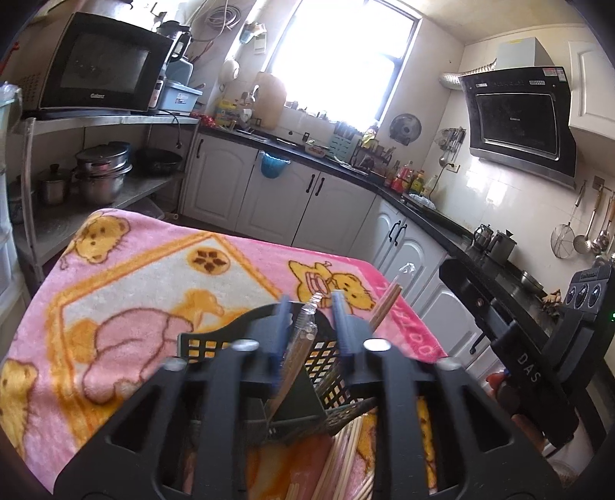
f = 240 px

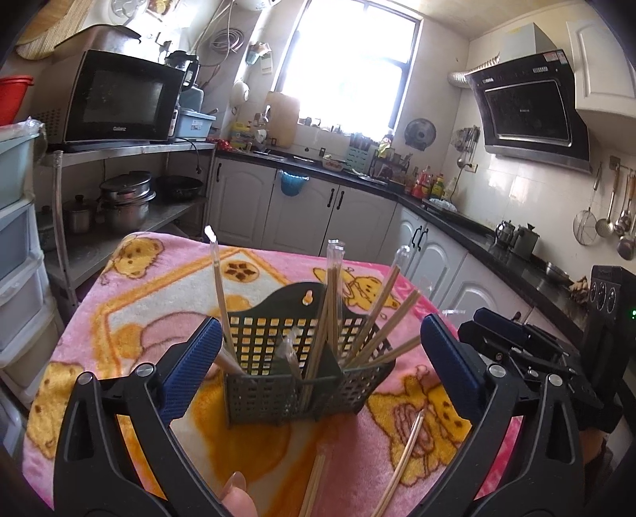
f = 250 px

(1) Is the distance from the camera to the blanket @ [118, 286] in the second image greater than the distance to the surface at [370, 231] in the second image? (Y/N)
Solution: N.
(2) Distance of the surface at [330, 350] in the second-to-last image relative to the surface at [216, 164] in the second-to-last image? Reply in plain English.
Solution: It comes to 1.42 m.
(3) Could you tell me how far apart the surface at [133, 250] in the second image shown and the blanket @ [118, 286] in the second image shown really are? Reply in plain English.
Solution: Approximately 0.14 m.
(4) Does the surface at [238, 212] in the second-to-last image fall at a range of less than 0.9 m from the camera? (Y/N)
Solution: N.
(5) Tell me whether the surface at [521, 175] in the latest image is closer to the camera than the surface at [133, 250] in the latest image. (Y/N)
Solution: N.
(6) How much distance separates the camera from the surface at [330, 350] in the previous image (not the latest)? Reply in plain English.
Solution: That's 0.23 m.
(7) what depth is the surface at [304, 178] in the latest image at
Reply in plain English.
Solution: Somewhere near 1.38 m.
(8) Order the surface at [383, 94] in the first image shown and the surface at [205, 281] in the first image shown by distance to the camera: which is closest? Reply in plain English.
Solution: The surface at [205, 281] in the first image shown is nearer the lens.
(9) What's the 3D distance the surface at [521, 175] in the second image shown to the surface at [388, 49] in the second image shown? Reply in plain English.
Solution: Somewhere around 1.68 m.
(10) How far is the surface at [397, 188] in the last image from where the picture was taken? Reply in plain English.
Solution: 1.77 m from the camera.
